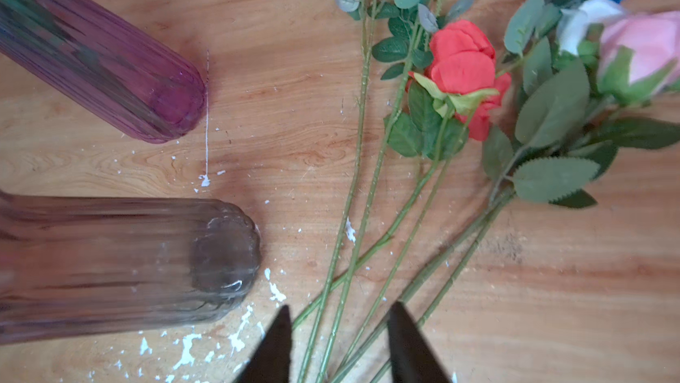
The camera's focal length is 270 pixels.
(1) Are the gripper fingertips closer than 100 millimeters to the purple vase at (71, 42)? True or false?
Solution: False.
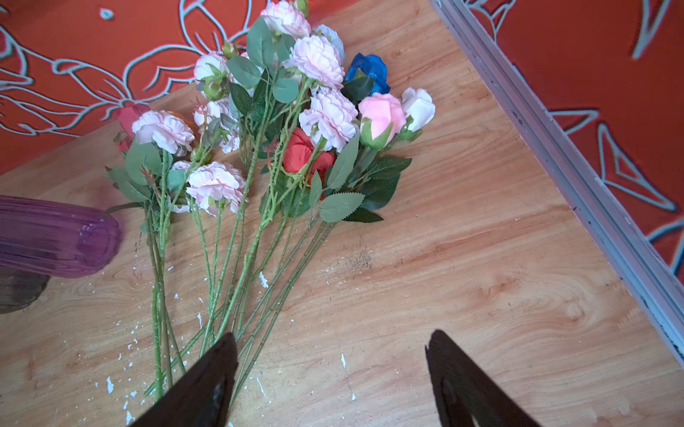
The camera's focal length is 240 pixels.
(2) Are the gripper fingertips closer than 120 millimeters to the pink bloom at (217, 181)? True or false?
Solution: False.
